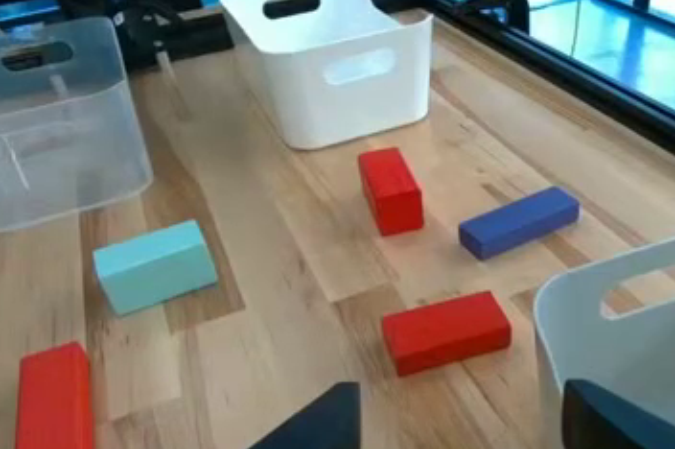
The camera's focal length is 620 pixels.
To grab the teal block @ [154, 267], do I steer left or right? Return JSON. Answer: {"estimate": "left"}
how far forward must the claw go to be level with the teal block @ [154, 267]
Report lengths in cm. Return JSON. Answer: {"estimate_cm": 23.8}
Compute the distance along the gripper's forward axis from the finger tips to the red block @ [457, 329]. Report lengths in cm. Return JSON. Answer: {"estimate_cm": 18.9}
